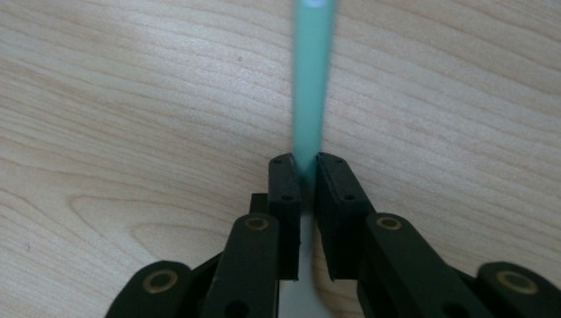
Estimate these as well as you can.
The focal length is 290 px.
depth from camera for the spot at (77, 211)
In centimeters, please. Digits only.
11.6
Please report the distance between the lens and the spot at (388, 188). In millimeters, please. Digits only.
110
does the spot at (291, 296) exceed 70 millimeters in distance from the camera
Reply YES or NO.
YES
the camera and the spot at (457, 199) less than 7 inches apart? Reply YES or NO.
YES
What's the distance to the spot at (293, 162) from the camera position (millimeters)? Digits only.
92
